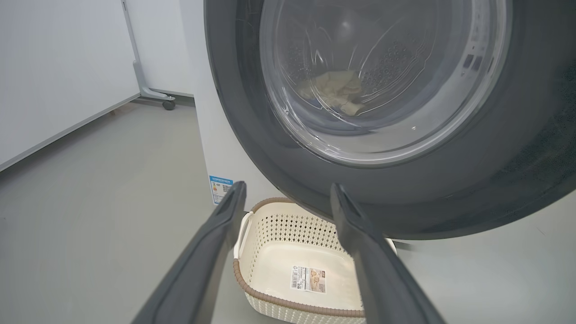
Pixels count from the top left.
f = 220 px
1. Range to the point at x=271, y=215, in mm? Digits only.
528
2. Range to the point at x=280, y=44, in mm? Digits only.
367
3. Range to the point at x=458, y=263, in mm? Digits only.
561
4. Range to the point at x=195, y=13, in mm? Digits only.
367
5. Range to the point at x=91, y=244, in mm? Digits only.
550
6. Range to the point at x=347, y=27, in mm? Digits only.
347
